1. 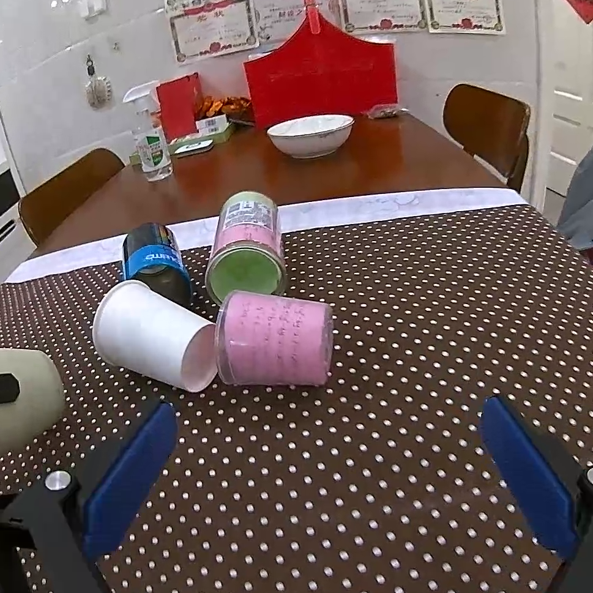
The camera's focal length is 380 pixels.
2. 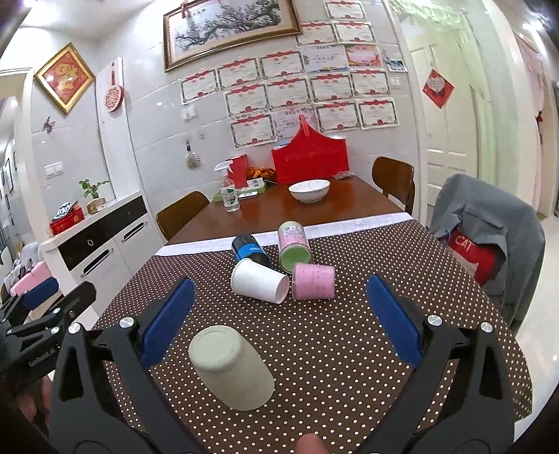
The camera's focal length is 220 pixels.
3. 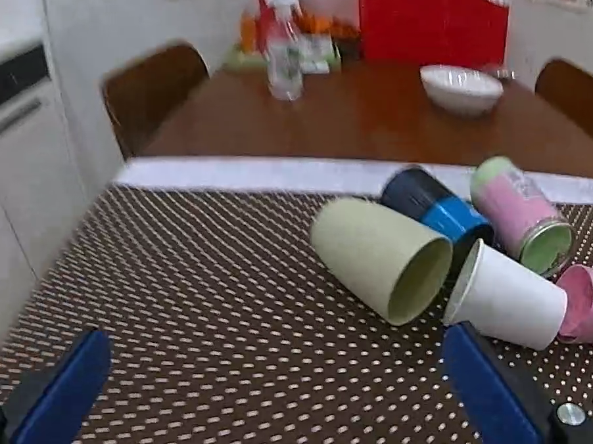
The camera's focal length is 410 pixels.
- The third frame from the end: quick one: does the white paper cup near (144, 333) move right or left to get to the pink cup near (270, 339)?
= right
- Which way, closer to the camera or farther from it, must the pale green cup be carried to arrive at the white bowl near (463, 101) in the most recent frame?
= farther
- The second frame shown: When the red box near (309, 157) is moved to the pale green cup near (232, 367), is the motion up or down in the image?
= down
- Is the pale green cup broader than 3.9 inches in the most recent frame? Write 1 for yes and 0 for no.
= 0
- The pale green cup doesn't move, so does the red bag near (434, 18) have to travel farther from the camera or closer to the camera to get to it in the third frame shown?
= closer
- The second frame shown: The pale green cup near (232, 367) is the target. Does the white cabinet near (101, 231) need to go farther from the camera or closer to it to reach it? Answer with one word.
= closer
